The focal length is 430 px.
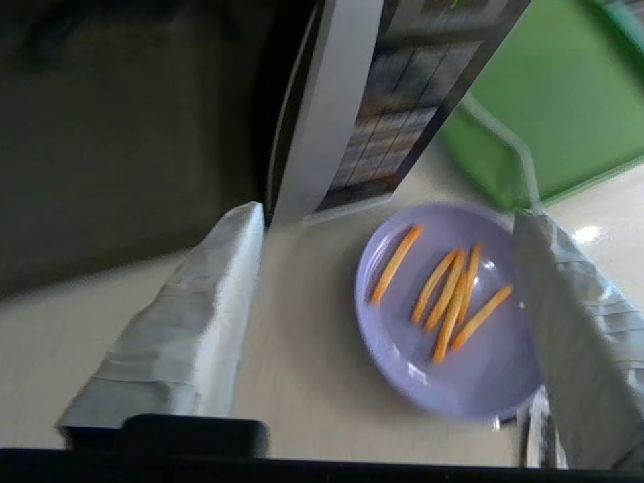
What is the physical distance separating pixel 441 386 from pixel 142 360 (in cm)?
30.9

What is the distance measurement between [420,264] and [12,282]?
0.982ft

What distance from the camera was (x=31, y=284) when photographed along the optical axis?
0.972ft

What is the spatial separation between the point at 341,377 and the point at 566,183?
1.088 feet

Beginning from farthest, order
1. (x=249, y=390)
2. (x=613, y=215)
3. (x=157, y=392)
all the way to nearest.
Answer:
(x=613, y=215) > (x=249, y=390) > (x=157, y=392)

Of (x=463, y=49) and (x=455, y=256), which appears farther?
(x=455, y=256)

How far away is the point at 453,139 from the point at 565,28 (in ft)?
0.918

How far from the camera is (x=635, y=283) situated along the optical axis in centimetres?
43.7

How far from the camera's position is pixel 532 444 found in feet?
1.159

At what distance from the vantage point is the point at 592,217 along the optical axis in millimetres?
457

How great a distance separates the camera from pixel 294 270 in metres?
0.352

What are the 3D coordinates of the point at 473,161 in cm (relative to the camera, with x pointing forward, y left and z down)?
(42.7, -15.3, -8.1)

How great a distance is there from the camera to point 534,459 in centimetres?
34.9

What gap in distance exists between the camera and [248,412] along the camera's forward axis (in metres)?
0.313

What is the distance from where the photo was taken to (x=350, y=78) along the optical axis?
7.88 inches

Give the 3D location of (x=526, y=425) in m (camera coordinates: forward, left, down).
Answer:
(0.360, -0.176, 0.158)

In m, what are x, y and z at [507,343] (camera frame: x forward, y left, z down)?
(0.375, -0.165, 0.090)

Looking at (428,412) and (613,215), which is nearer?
(428,412)

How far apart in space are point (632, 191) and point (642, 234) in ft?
0.177

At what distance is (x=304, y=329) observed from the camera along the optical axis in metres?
0.338

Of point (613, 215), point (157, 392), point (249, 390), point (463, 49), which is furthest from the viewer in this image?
point (613, 215)

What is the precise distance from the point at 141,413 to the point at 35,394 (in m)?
0.279
